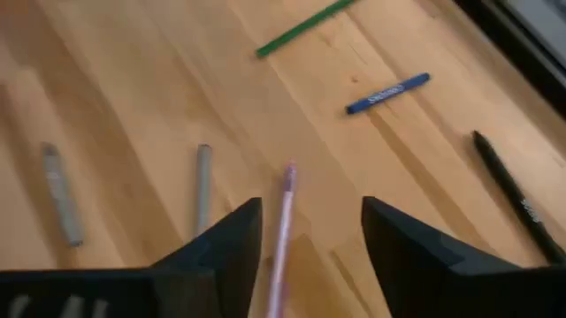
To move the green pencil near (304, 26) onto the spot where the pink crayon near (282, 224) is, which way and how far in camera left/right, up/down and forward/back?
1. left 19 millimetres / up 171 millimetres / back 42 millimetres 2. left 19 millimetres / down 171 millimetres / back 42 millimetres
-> 2
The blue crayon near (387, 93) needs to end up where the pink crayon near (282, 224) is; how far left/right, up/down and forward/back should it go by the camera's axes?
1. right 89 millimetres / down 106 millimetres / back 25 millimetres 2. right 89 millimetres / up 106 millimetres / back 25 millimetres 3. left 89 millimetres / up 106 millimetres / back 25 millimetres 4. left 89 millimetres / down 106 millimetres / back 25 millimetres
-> 4
